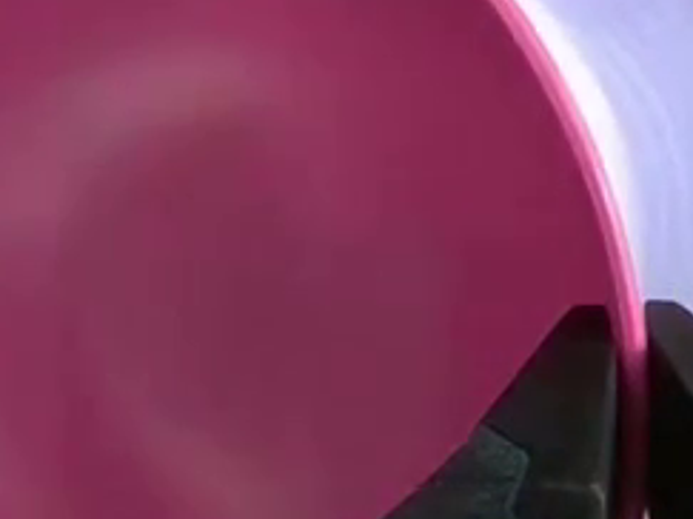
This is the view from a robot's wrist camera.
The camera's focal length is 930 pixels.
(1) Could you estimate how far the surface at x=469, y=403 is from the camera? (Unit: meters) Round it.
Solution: Relative to the camera, the surface at x=469, y=403 sits at a depth of 0.14 meters.
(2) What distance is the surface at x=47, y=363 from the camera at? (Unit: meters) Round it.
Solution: The z-distance from the camera to the surface at x=47, y=363 is 0.17 meters.
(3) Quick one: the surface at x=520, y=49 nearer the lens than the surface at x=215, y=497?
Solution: yes
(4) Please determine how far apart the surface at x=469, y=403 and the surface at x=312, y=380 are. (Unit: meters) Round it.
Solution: A straight line from the surface at x=469, y=403 to the surface at x=312, y=380 would be 0.03 meters long.
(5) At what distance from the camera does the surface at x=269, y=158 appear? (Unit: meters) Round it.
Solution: The photo places the surface at x=269, y=158 at a depth of 0.16 meters.
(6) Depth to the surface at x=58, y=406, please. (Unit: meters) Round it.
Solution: In this image, the depth of the surface at x=58, y=406 is roughly 0.17 meters.
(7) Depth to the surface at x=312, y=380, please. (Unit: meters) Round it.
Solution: The surface at x=312, y=380 appears at a camera distance of 0.16 meters.
